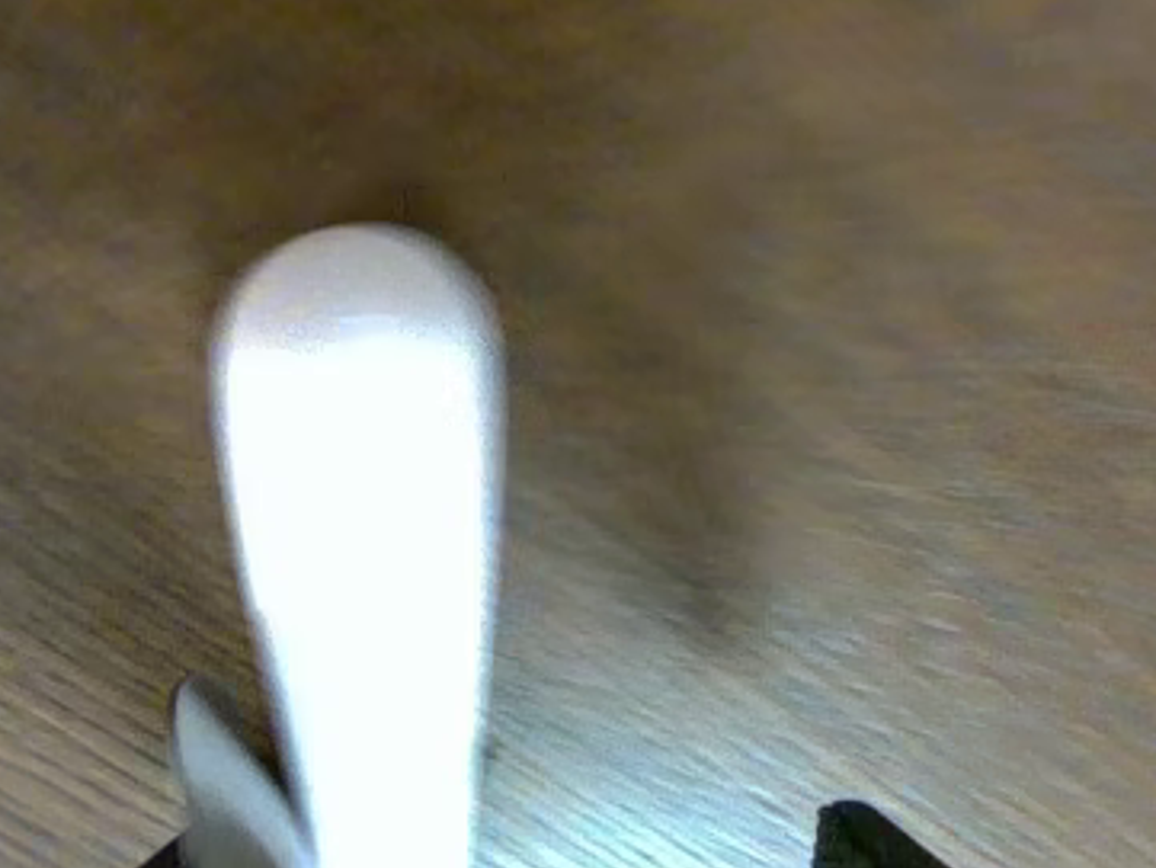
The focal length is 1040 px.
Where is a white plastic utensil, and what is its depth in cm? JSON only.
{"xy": [357, 331], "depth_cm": 8.9}
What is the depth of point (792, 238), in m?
0.096
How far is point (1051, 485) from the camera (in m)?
0.109
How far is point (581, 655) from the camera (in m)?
0.107
